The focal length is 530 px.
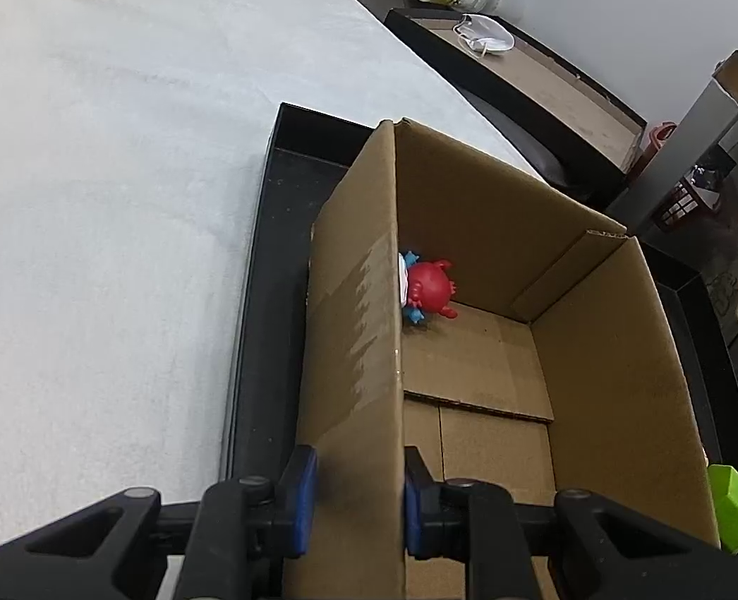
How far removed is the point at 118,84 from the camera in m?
0.32

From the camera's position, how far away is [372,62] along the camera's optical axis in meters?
0.48

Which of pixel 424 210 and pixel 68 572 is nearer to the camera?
pixel 68 572

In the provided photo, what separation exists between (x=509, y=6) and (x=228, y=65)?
2.323ft

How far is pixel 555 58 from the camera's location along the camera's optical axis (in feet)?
2.86

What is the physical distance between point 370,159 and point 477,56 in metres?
0.62

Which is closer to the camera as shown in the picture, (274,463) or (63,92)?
(274,463)

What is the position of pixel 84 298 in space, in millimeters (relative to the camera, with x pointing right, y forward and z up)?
(-134, 223, 2)

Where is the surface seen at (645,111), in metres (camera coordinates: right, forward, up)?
(0.498, 0.817, 0.348)

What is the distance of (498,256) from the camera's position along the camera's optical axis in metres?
0.28

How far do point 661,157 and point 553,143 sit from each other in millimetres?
128

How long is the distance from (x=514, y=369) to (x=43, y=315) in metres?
0.25

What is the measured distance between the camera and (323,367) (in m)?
0.19

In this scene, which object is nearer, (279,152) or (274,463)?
(274,463)

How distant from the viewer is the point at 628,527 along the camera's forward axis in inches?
3.03

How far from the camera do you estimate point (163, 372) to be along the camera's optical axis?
0.22 metres

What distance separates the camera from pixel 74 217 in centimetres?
24.6

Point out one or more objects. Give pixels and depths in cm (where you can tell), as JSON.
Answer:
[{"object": "black tray", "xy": [252, 315]}, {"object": "open cardboard box", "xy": [610, 357], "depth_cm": 25.4}, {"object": "green cube", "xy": [734, 505], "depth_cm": 27.9}]
